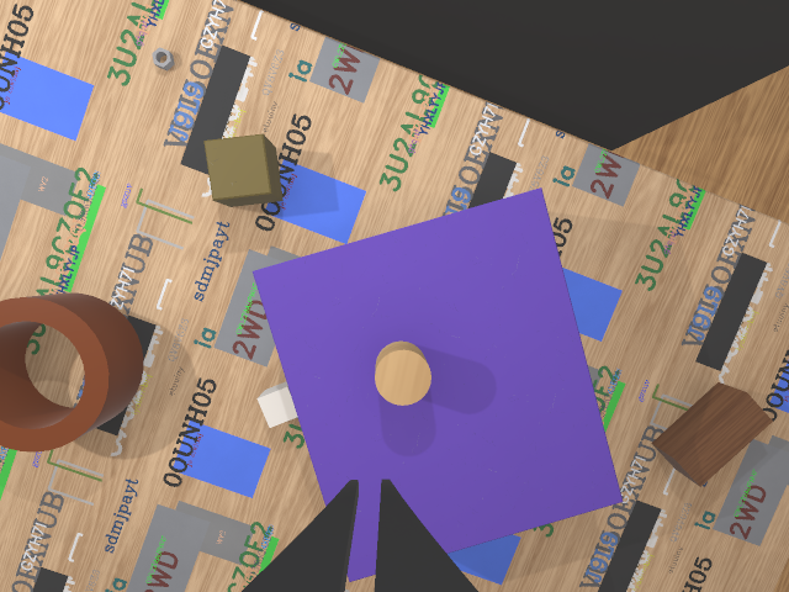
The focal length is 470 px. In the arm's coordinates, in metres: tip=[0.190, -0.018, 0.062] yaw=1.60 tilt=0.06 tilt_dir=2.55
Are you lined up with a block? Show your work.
Block: at (277, 405)
Spot straight below the gripper: (375, 371)
Gap right in the image ≈ -0.076 m
Gap up in the image ≈ -0.039 m
Image right, in the arm's axes = (cos(yaw), sin(yaw)) = (cos(1.60), sin(1.60)) = (-0.029, 1.000)
Image up, in the arm's axes = (-sin(yaw), cos(yaw)) = (-1.000, -0.029)
Move = gap right × image right + gap up × image up = -0.076 × (-0.029, 1.000) + (-0.039) × (-1.000, -0.029) = (0.041, -0.075) m
Goal = tip + move = (0.190, -0.018) + (0.041, -0.075) = (0.231, -0.093) m
Distance to move = √(0.041² + (-0.075)²) = 0.085 m
Lined up (within 0.02 m)? 0.085 ≥ 0.02, so no
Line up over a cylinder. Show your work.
Cylinder: at (402, 374)
Spot straight below the gripper: (375, 371)
Gap right in the image ≈ 0.015 m
Gap up in the image ≈ 0.006 m
Image right, in the arm's axes = (cos(yaw), sin(yaw)) = (cos(1.60), sin(1.60)) = (-0.029, 1.000)
Image up, in the arm's axes = (-sin(yaw), cos(yaw)) = (-1.000, -0.029)
Move = gap right × image right + gap up × image up = 0.015 × (-0.029, 1.000) + 0.006 × (-1.000, -0.029) = (-0.006, 0.015) m
Goal = tip + move = (0.190, -0.018) + (-0.006, 0.015) = (0.184, -0.003) m
Distance to move = √((-0.006)² + 0.015²) = 0.016 m
Lined up already (within 0.02 m)? 0.016 < 0.02, so yes
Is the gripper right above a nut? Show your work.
Nut: at (159, 56)
Spot straight below the gripper: (375, 371)
Gap right in the image ≈ -0.159 m
Gap up in the image ≈ 0.227 m
Image right, in the arm's axes = (cos(yaw), sin(yaw)) = (cos(1.60), sin(1.60)) = (-0.029, 1.000)
Image up, in the arm's axes = (-sin(yaw), cos(yaw)) = (-1.000, -0.029)
Move = gap right × image right + gap up × image up = -0.159 × (-0.029, 1.000) + 0.227 × (-1.000, -0.029) = (-0.222, -0.166) m
Goal = tip + move = (0.190, -0.018) + (-0.222, -0.166) = (-0.032, -0.184) m
Distance to move = √((-0.222)² + (-0.166)²) = 0.277 m
Lined up (within 0.02 m)? 0.277 ≥ 0.02, so no
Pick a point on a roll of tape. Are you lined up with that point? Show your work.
Roll of tape: at (99, 352)
Spot straight below the gripper: (375, 371)
Gap right in the image ≈ -0.193 m
Gap up in the image ≈ 0.010 m
Image right, in the arm's axes = (cos(yaw), sin(yaw)) = (cos(1.60), sin(1.60)) = (-0.029, 1.000)
Image up, in the arm's axes = (-sin(yaw), cos(yaw)) = (-1.000, -0.029)
Move = gap right × image right + gap up × image up = -0.193 × (-0.029, 1.000) + 0.010 × (-1.000, -0.029) = (-0.004, -0.193) m
Goal = tip + move = (0.190, -0.018) + (-0.004, -0.193) = (0.186, -0.211) m
Distance to move = √((-0.004)² + (-0.193)²) = 0.193 m
Lined up (within 0.02 m)? 0.193 ≥ 0.02, so no
